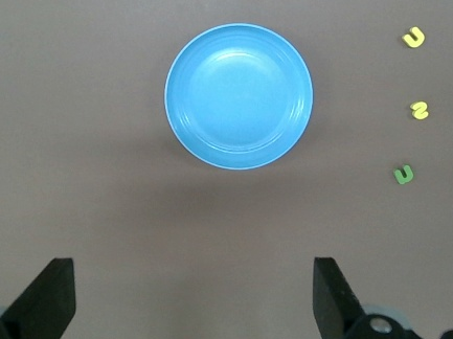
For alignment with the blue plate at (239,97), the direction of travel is right.
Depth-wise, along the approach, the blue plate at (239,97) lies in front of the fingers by 404 millimeters.
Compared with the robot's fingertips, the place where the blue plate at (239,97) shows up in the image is higher.
